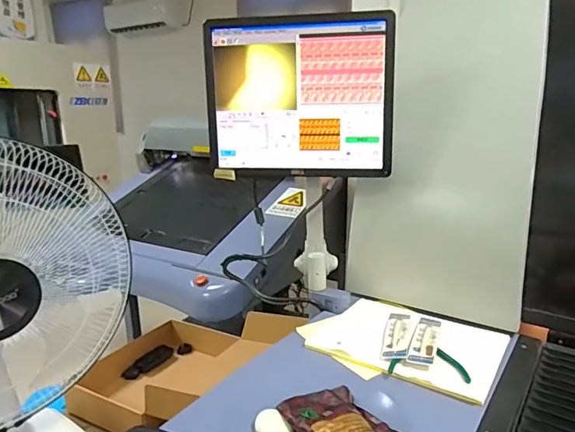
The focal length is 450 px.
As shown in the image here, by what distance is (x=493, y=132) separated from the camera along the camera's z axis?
0.86m

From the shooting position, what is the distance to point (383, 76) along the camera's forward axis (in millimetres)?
845

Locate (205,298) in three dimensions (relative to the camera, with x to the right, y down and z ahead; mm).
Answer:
(-287, 290, 1586)

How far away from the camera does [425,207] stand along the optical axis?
0.93 m

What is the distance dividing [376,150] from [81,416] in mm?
947

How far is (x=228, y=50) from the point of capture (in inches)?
36.13

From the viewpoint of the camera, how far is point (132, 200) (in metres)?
2.32

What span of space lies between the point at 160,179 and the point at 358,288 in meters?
1.79

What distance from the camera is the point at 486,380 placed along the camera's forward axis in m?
0.69

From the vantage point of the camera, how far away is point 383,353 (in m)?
0.76

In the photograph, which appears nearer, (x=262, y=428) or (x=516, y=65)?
(x=262, y=428)

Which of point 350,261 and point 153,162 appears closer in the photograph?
point 350,261

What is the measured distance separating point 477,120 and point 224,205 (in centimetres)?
144.5

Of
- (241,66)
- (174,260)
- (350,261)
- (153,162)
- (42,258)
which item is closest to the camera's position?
(42,258)

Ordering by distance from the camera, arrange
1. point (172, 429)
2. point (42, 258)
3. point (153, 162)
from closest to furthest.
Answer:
1. point (172, 429)
2. point (42, 258)
3. point (153, 162)

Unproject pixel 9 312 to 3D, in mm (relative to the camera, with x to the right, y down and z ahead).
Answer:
(-433, 151, 723)

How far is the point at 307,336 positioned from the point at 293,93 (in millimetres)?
472

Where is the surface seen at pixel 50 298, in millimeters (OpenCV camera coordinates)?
(-434, 151, 844)

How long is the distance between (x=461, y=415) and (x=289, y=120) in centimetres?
60.9

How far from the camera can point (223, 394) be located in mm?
693

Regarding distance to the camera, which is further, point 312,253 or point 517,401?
point 312,253

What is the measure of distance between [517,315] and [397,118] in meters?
0.47

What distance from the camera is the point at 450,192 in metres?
0.91
